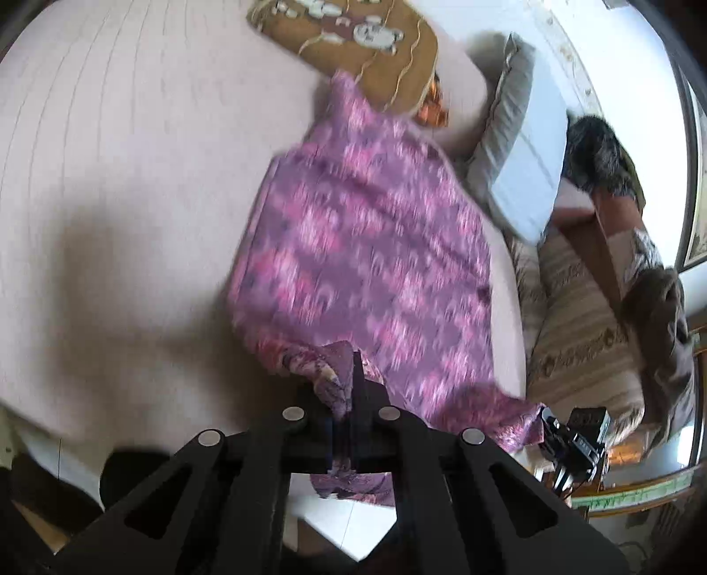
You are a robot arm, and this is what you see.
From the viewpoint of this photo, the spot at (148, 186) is 15.0 cm away.
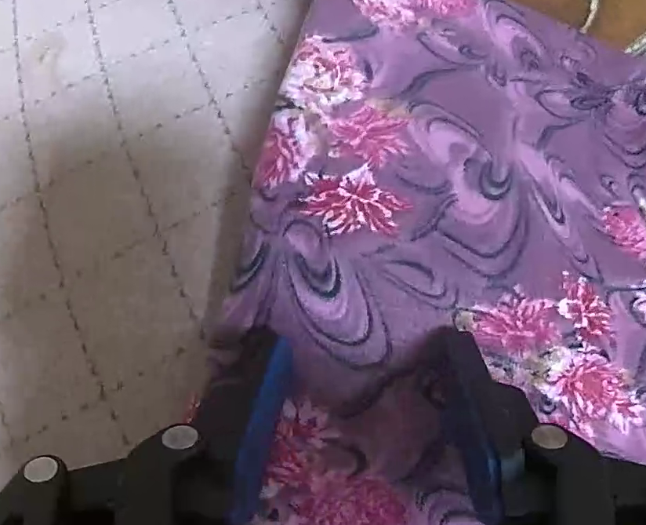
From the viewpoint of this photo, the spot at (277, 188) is 12.2 cm away.
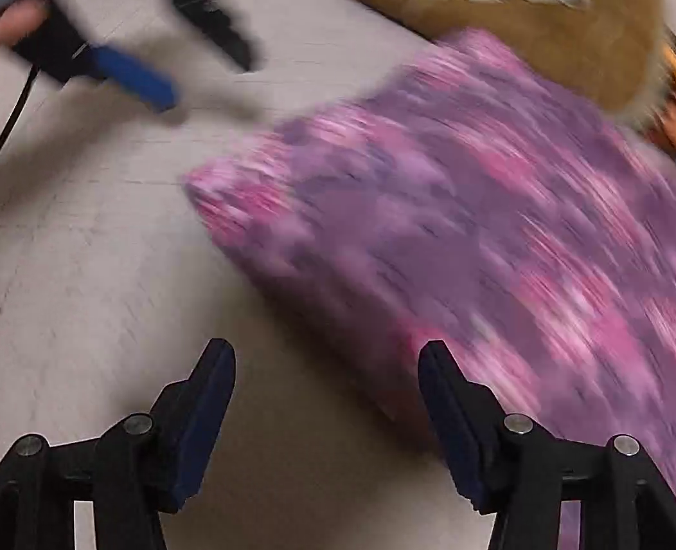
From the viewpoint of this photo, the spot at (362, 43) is 25.8 cm away.
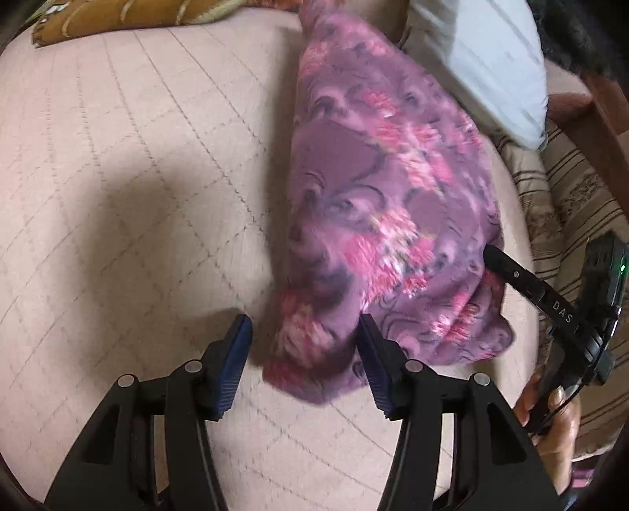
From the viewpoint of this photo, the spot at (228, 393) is 7.4 cm away.
